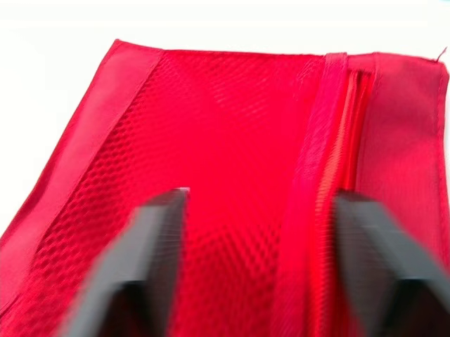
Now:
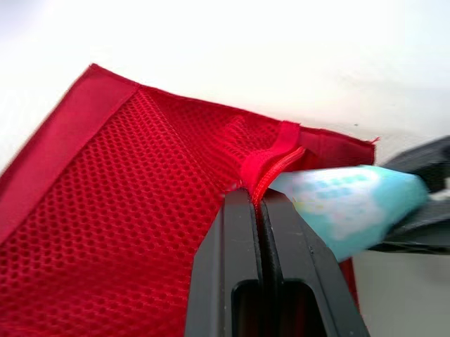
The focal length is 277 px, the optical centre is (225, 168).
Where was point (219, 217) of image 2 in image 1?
on the gripper
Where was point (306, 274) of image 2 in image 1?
on the gripper
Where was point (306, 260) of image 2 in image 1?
on the gripper
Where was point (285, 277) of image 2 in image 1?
on the gripper
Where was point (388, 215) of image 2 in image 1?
out of view
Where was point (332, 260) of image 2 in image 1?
on the gripper
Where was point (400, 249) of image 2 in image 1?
out of view
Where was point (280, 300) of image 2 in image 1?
on the gripper
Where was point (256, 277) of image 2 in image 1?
on the gripper
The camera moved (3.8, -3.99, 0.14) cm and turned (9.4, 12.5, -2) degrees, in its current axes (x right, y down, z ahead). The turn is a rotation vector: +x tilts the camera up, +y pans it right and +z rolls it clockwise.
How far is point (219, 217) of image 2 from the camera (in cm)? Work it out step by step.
In image 1: it moves with the camera, so can't triangulate
Estimated depth ≈ 7.5 cm
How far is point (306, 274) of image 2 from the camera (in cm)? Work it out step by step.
In image 1: it moves with the camera, so can't triangulate
Estimated depth ≈ 5.8 cm
